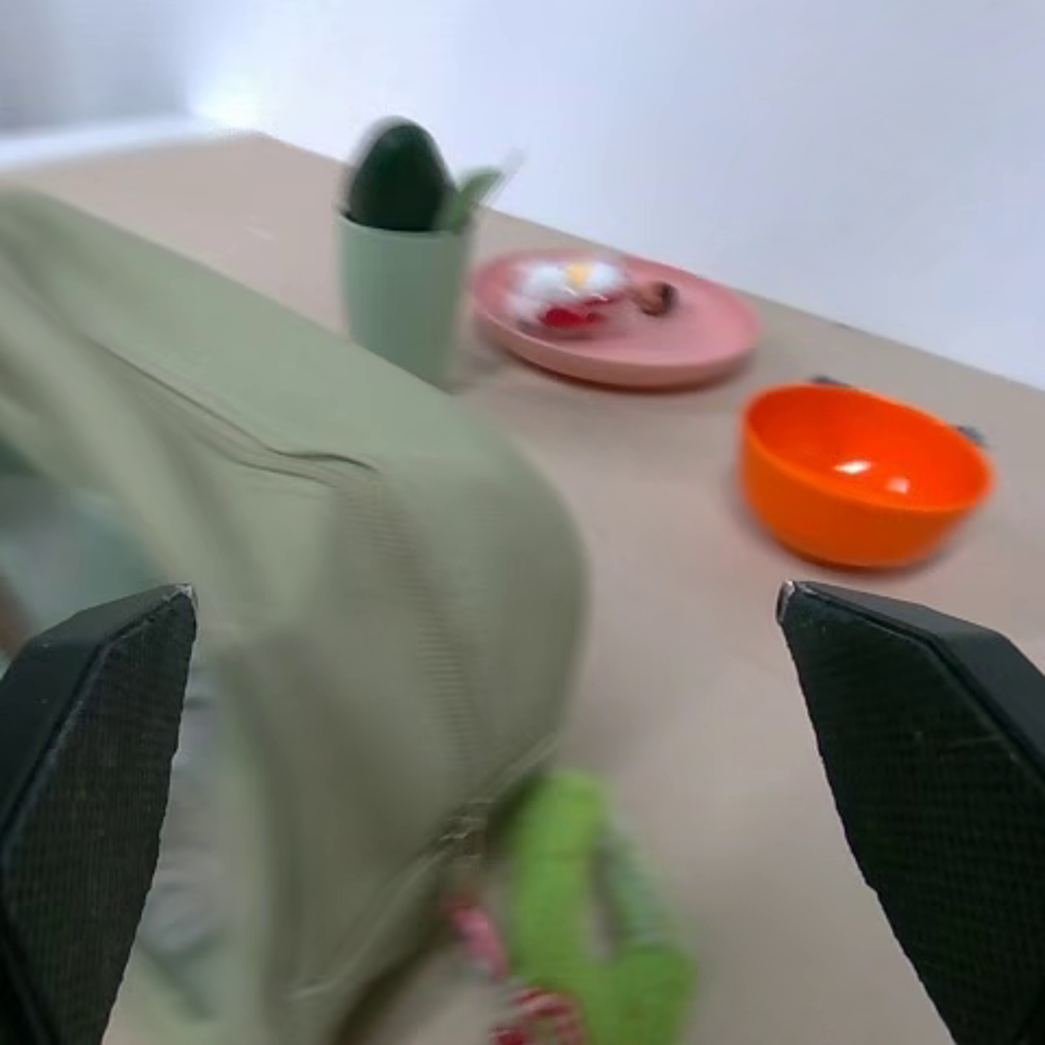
<question>How wide is the dark avocado, so I know how far to open the claw (m)? Tell me briefly.</question>
<answer>That'd be about 0.047 meters.</answer>
<question>Tell me the distance from the viewpoint to the dark avocado. I need it in m. Tell me briefly.</question>
<answer>Depth: 0.430 meters.</answer>
